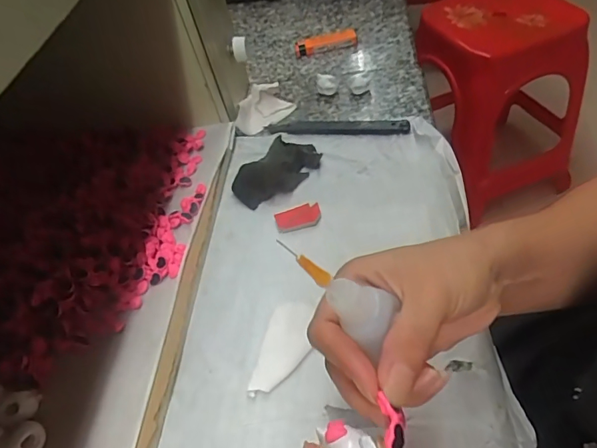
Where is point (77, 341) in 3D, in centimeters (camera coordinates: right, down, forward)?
(-16.0, 8.5, 32.8)

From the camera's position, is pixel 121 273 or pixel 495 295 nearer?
pixel 495 295

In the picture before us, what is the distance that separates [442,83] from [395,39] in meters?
0.966

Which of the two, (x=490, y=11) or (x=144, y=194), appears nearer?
(x=144, y=194)

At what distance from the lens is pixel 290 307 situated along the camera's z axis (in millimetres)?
328

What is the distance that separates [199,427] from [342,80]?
15.75 inches

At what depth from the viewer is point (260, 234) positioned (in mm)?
395

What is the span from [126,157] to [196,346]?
22.8 centimetres

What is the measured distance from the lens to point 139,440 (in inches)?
10.82

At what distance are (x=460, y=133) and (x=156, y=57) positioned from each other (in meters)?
0.824

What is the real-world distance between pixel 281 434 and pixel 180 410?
0.072m

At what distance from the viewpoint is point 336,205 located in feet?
1.305

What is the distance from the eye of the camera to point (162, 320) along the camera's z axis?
330 mm

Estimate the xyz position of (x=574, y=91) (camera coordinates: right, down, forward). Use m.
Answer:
(0.715, -0.343, 1.171)

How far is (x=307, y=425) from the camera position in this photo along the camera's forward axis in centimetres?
27.9

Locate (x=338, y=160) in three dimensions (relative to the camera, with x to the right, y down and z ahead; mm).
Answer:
(39, -62, 437)

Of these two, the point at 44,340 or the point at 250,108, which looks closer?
the point at 44,340

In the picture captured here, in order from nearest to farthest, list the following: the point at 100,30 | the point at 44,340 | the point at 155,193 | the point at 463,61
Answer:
1. the point at 44,340
2. the point at 155,193
3. the point at 100,30
4. the point at 463,61

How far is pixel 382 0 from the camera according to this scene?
685mm

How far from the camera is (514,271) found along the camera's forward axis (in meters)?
0.240

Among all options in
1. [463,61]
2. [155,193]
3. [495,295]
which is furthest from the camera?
[463,61]

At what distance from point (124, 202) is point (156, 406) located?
0.190 m

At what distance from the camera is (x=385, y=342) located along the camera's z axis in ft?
0.613
